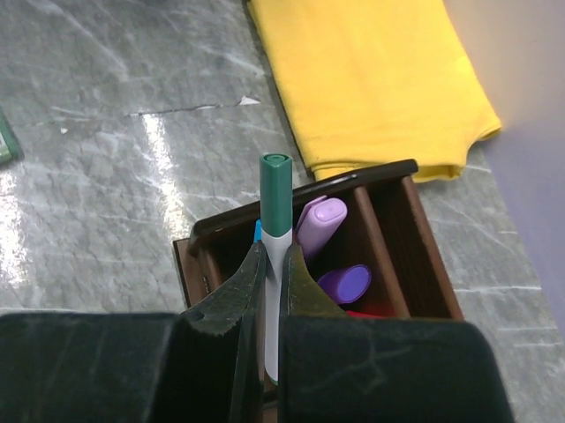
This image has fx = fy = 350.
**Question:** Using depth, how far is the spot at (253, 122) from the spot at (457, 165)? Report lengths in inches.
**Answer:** roughly 8.3 in

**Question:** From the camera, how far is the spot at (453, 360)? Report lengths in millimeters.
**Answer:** roughly 31 mm

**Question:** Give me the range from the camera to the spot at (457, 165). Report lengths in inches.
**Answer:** roughly 13.8 in

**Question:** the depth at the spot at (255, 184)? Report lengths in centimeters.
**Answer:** roughly 32.2 cm

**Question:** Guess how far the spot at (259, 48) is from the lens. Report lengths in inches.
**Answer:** roughly 14.4 in

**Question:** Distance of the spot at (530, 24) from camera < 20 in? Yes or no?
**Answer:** yes

